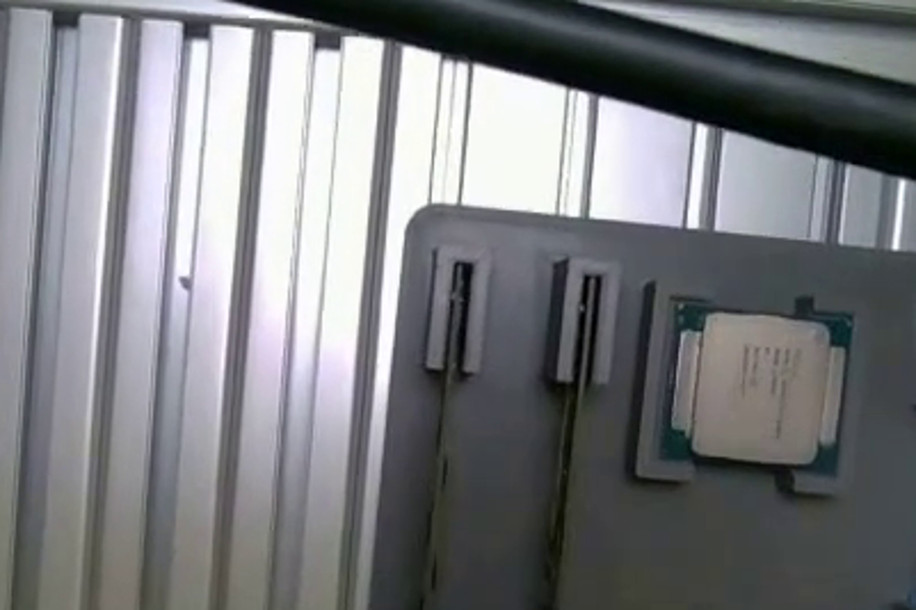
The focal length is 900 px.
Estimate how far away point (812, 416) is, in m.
0.26
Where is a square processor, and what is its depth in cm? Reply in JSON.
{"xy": [757, 382], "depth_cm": 25.8}
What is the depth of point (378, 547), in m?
0.28
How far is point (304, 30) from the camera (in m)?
0.28
